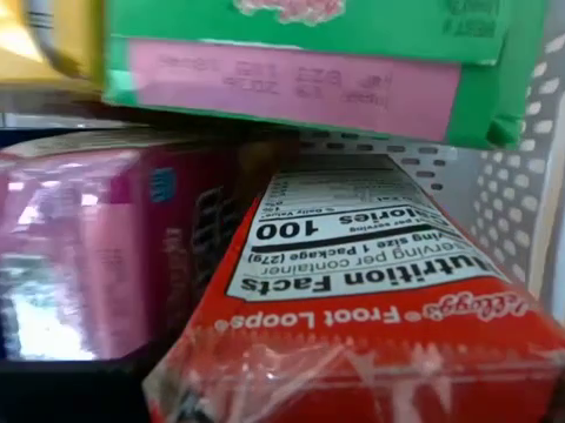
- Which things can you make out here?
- I can see a red package, a green package, a pink and purple package, something yellow in the corner and a pale perforated surface.
- For this image, determine the depth of the point at (77, 259). Measure in cm.
- I'd estimate 8 cm.
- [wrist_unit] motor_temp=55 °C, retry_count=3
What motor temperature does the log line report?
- 55 °C
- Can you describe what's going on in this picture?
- Several brightly coloured packages are crowded together beside a pale perforated surface, seen from very close up. A red package with upside-down printing is at the front, with a shiny pink and purple one to its left and a green one above. A dark shape, possibly part of the gripper, shows at the lower left.
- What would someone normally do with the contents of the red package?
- Eat them as cereal
